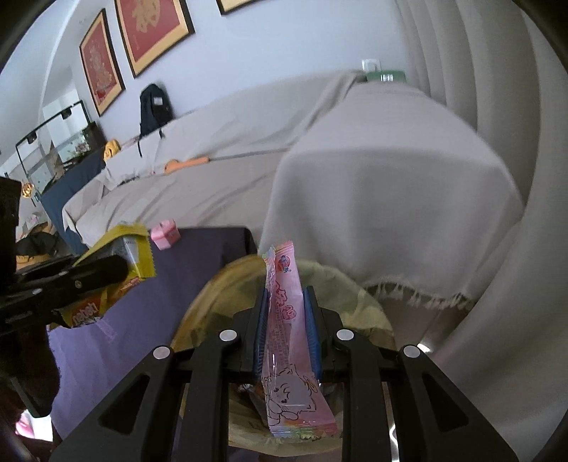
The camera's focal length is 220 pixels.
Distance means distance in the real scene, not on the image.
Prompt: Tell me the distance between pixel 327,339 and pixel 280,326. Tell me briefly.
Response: The estimated distance from pixel 280,326 to pixel 327,339 is 1.7 inches.

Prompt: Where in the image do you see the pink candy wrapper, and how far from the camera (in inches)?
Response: 284,341, 4.4 inches

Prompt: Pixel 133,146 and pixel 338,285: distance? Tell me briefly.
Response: The Euclidean distance from pixel 133,146 to pixel 338,285 measures 67.6 inches.

